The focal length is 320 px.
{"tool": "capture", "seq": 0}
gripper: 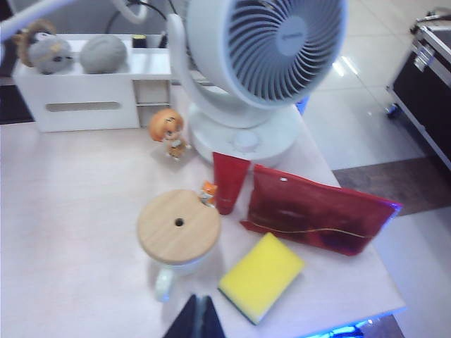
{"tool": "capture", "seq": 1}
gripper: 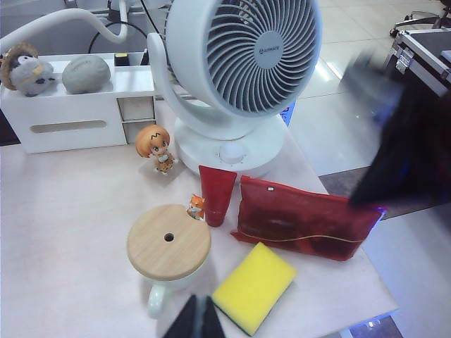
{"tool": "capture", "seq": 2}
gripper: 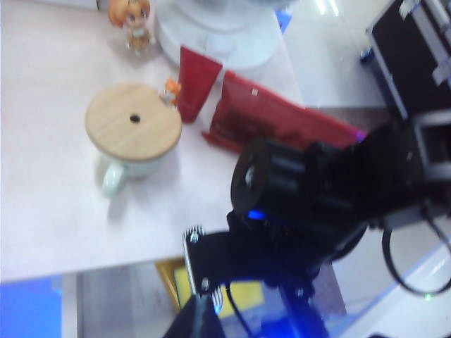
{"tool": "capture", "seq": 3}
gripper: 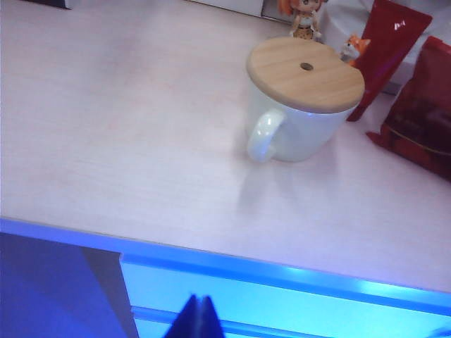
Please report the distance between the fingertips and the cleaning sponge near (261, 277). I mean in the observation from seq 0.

The gap is 34.6cm.

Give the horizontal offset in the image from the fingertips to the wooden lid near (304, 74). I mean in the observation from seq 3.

Maybe 6.9cm right.

